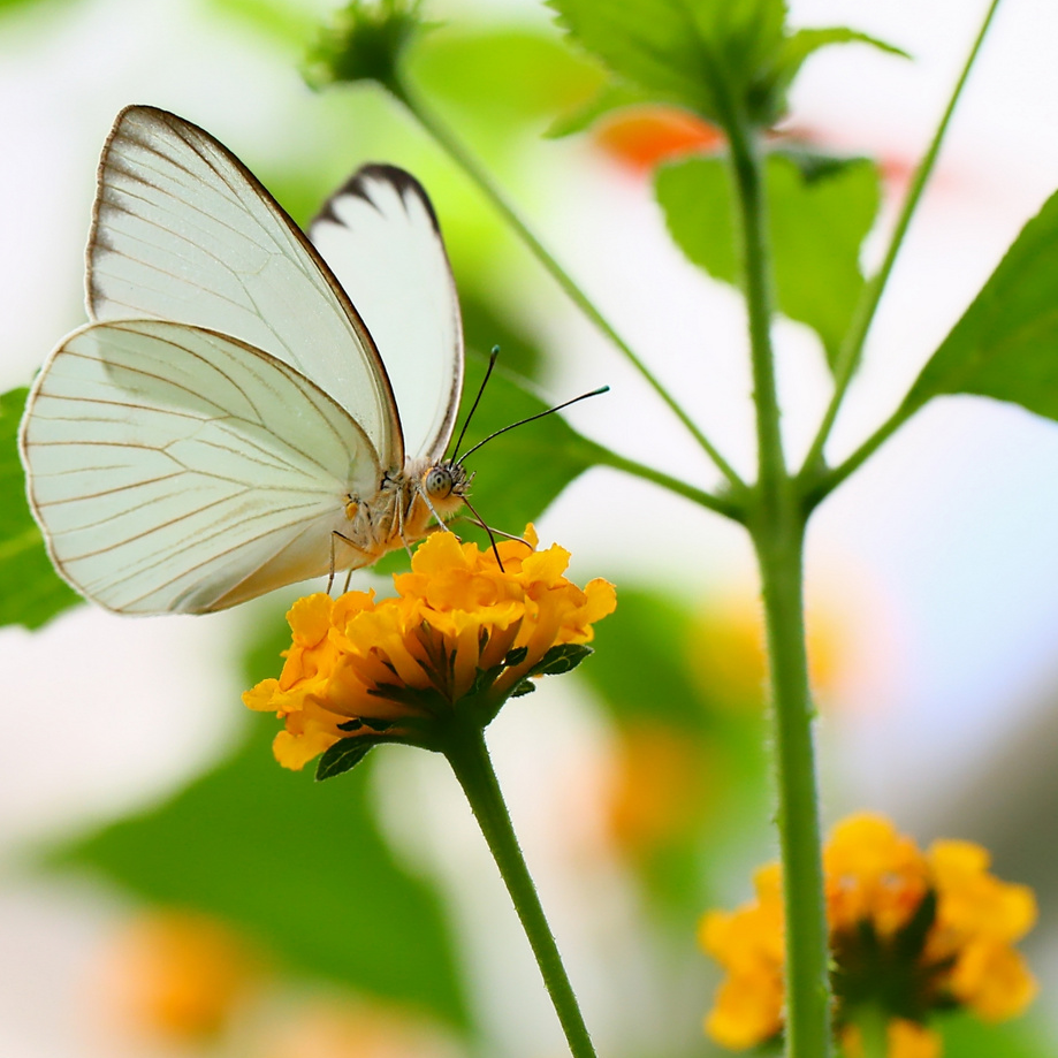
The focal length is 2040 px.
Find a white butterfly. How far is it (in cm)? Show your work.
Pixel: (241, 381)
Edge pixels: (151, 610), (365, 167)
Size in the image = sqrt((365 - 151)^2 + (610 - 167)^2) = 492 px
Real size ≈ 4.3 cm
Depth = focal length * real size / size in the image = 2040 * 4.3 / 492 = 17.8 cm
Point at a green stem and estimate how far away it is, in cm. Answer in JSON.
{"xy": [788, 669], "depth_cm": 13.8}
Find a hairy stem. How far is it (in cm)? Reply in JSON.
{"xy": [896, 238], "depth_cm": 14.4}
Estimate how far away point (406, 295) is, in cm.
18.9
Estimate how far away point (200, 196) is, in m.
0.175
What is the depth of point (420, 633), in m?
0.140
